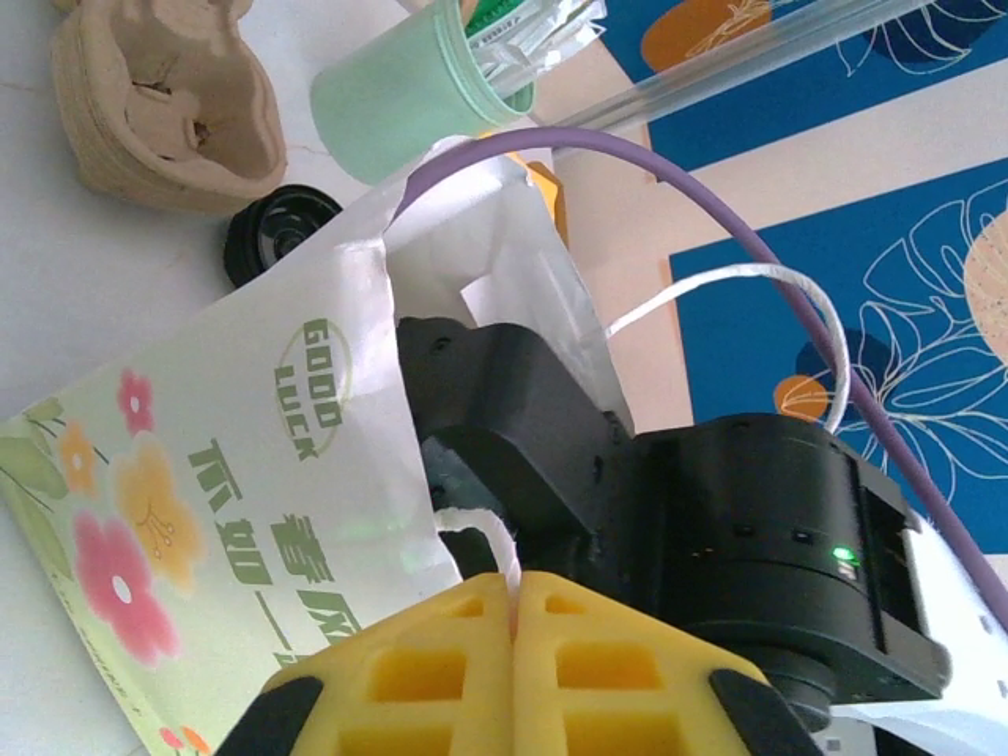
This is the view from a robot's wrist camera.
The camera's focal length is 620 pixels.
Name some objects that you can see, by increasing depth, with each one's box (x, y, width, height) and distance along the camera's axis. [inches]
1. brown cardboard cup holder: [52, 0, 235, 214]; 14.0 in
2. black plastic lid: [224, 184, 118, 104]; 15.9 in
3. clear plastic wrapper: [469, 0, 137, 98]; 17.3 in
4. mint green cup: [310, 0, 224, 184]; 19.1 in
5. blue floral picture: [673, 161, 335, 392]; 27.8 in
6. blue floral picture: [603, 0, 405, 170]; 28.2 in

